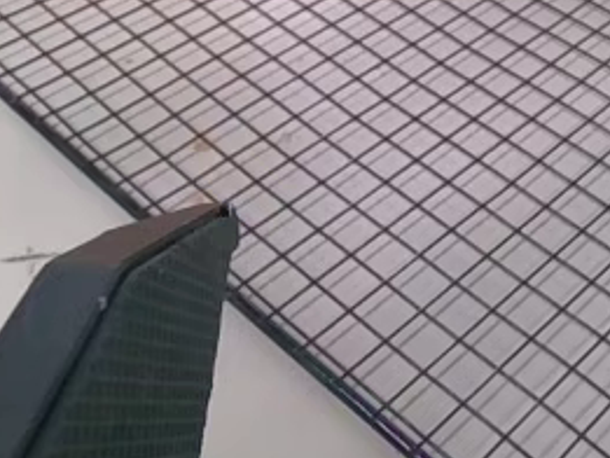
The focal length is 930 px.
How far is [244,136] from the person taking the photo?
0.965 feet

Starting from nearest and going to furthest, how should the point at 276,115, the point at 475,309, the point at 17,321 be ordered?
the point at 17,321, the point at 475,309, the point at 276,115

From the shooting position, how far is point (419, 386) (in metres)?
0.233

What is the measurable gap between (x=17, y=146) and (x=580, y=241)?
171mm

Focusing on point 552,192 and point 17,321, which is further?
point 552,192

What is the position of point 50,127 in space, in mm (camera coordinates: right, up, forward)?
(-76, 31, 296)

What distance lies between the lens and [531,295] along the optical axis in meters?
0.250

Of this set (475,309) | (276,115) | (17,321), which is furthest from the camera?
(276,115)

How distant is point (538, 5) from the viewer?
1.073ft

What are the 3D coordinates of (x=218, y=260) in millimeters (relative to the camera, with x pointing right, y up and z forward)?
(-9, -3, 101)

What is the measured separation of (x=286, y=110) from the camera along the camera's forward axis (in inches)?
11.83

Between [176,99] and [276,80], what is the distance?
0.107 ft

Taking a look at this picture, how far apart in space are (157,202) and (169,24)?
86mm

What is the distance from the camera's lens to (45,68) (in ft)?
1.049

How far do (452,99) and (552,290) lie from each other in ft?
0.262

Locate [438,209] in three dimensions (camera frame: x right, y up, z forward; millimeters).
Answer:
(39, 6, 272)

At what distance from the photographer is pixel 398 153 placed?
285 millimetres

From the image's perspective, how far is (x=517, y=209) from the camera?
27.0cm

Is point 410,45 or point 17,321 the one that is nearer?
point 17,321

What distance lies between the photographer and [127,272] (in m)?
0.082

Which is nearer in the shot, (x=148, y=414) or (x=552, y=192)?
(x=148, y=414)

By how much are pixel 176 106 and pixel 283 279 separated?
0.080m

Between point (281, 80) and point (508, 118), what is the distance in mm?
76
